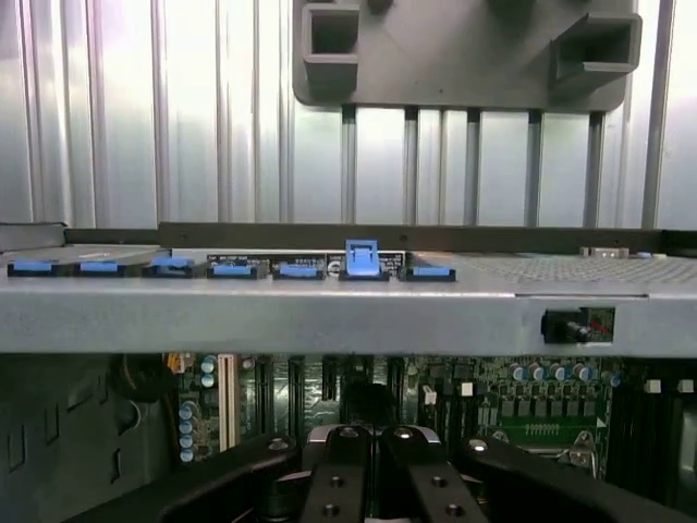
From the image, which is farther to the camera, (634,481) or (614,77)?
(634,481)

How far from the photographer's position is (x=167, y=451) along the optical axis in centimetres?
26.2

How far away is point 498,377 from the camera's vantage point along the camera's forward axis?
268 millimetres

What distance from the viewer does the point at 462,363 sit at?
26.8cm

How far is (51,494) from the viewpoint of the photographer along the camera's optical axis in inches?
6.41

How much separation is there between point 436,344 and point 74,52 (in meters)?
0.288

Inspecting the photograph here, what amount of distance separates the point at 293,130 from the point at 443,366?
0.175m

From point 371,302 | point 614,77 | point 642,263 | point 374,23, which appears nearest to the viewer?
point 371,302

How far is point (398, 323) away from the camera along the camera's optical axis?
4.35 inches

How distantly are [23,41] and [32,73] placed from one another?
0.062 ft

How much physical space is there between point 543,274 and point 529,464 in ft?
0.281

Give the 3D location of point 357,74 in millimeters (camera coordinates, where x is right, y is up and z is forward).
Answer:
(6, 118, 263)

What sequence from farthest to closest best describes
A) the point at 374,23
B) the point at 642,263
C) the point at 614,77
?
the point at 374,23, the point at 614,77, the point at 642,263

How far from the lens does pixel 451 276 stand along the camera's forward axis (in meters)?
0.131

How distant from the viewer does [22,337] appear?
0.357 feet

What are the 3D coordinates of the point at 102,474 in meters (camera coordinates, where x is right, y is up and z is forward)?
(-0.114, -0.097, 0.198)

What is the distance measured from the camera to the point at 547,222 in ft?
0.914

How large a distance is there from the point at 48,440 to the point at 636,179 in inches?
13.67

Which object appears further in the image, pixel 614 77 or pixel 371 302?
pixel 614 77

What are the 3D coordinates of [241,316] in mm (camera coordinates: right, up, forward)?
(-27, -13, 110)

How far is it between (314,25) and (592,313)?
20.2 centimetres

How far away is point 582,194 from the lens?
0.911ft

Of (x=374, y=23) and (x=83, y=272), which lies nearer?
(x=83, y=272)
